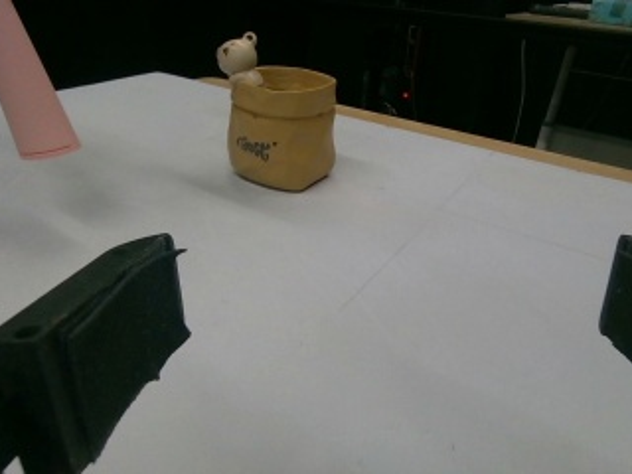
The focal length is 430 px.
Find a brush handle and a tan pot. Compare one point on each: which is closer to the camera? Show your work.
Brush handle: pixel (46, 139), depth: about 24.0 cm
Tan pot: pixel (281, 147), depth: about 30.7 cm
Comparison: 24.0 < 30.7
Closer to the camera: brush handle
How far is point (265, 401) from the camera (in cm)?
17.1
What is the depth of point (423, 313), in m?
0.221
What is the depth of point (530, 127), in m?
1.611
